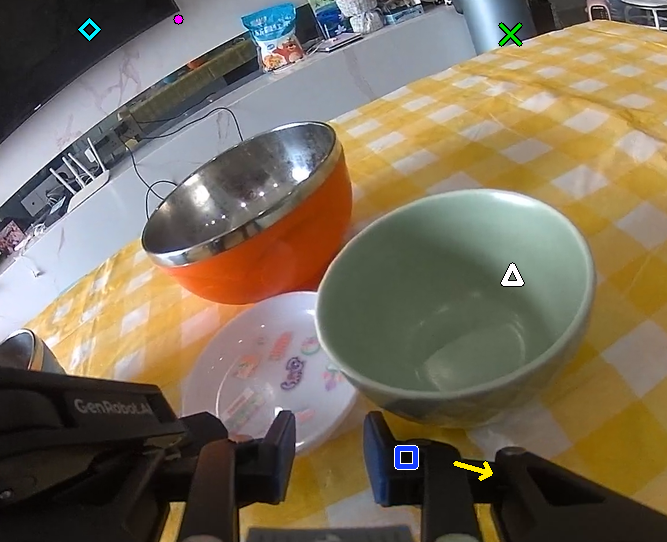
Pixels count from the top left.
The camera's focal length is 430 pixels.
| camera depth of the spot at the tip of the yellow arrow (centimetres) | 7.9 |
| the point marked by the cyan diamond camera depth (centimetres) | 110.5 |
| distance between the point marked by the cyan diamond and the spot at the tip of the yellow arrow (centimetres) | 157.1 |
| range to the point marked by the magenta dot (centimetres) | 126.0 |
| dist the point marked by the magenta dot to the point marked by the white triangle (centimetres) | 153.7 |
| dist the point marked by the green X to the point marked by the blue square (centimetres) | 148.3 |
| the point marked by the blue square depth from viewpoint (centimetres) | 9.0 |
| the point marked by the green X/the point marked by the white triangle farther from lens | point marked by the green X |
